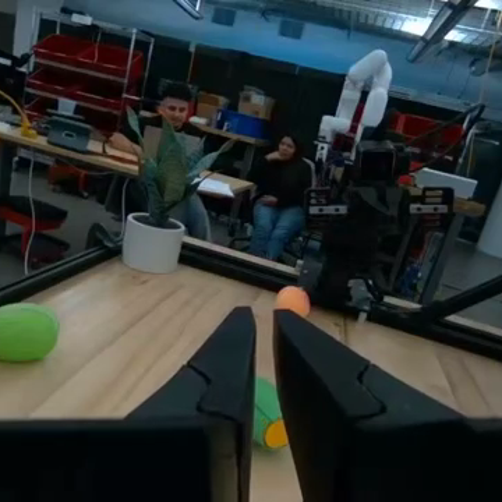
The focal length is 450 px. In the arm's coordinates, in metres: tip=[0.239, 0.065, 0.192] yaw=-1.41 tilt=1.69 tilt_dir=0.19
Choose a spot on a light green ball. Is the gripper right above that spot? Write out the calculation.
Light green ball: at (16, 333)
Where the gripper would land: below the picture
Gap right in the picture ~ -0.163 m
Gap up in the picture ~ 0.279 m
Picture right, in the arm's axes = (cos(yaw), sin(yaw)) = (cos(-1.41), sin(-1.41)) = (0.160, -0.987)
Picture up, in the arm's axes = (-sin(yaw), cos(yaw)) = (0.987, 0.160)
Move = gap right * picture right + gap up * picture up = -0.163 * (0.160, -0.987) + 0.279 * (0.987, 0.160) = (0.249, 0.206) m
New position = tip + move = (0.239, 0.065) + (0.249, 0.206) = (0.488, 0.271) m
Length of the move = sqrt(0.249**2 + 0.206**2) = 0.323 m
Lined up (within 0.02 m)? 0.323 >= 0.02, so no
